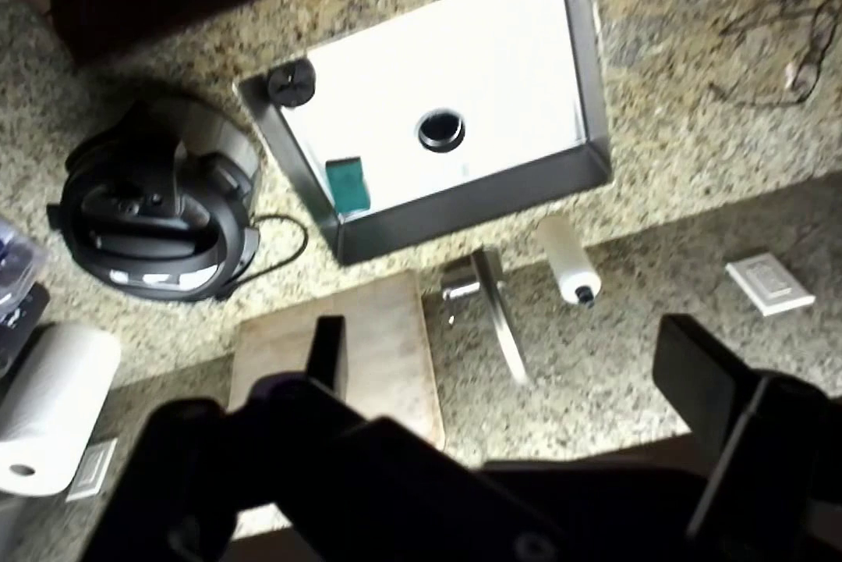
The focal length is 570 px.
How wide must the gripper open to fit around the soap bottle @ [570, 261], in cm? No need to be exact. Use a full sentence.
A gripper closing on the soap bottle @ [570, 261] needs an opening of about 7 cm.
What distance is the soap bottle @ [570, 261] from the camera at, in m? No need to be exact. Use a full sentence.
The depth of the soap bottle @ [570, 261] is 0.97 m.
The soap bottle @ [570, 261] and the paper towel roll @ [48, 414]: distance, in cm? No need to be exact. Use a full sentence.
The straight-line distance between the soap bottle @ [570, 261] and the paper towel roll @ [48, 414] is 94 cm.
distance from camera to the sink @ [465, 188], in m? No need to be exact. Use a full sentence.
The range from the camera to the sink @ [465, 188] is 1.16 m.
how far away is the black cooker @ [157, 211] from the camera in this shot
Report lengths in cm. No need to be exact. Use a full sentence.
In this image, the depth of the black cooker @ [157, 211] is roughly 69 cm.
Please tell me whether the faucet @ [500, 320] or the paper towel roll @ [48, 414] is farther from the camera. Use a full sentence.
Between the faucet @ [500, 320] and the paper towel roll @ [48, 414], the greater distance from the camera belongs to the paper towel roll.
